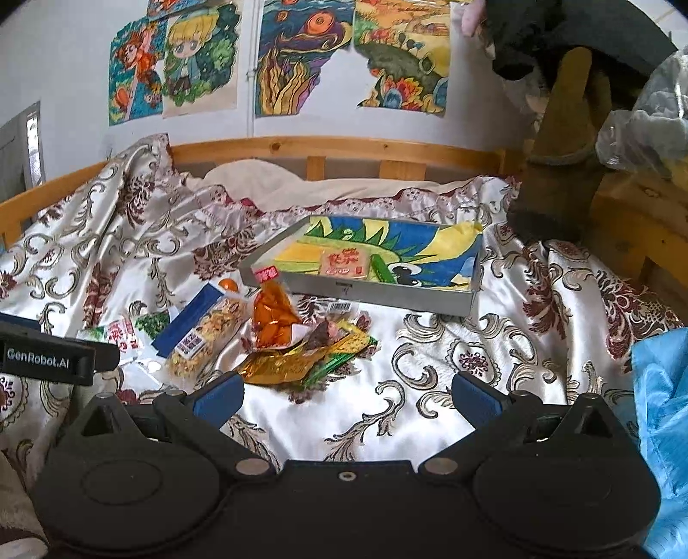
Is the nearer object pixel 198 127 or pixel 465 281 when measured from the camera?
pixel 465 281

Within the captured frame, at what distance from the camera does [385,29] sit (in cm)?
63.6

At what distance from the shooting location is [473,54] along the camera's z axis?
0.650 m

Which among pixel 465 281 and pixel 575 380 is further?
pixel 465 281

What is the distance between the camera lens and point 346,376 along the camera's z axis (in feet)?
1.105

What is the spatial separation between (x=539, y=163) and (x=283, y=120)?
0.674 metres

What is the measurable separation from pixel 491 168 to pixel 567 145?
0.424 meters

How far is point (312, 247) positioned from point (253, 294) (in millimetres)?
172

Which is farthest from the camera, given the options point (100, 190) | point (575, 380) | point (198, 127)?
point (198, 127)

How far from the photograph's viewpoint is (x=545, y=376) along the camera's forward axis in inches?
11.28

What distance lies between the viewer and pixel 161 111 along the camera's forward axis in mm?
751

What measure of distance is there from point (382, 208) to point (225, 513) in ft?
2.298

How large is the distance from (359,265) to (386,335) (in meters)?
0.138

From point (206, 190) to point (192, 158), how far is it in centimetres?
21.0

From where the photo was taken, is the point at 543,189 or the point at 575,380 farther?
the point at 543,189

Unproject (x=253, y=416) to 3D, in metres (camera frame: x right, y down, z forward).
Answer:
(-0.088, 0.111, 0.275)

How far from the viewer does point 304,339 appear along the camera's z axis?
14.67 inches

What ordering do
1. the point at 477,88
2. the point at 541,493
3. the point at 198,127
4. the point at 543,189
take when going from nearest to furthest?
the point at 541,493
the point at 543,189
the point at 477,88
the point at 198,127

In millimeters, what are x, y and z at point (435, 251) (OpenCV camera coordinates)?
(157, -81, 560)

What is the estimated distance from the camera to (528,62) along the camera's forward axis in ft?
1.213

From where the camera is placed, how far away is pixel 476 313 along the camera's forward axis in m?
0.425

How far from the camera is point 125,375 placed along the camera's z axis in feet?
0.924

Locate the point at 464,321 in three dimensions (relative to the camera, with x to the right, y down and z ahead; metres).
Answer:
(0.154, 0.033, 0.407)
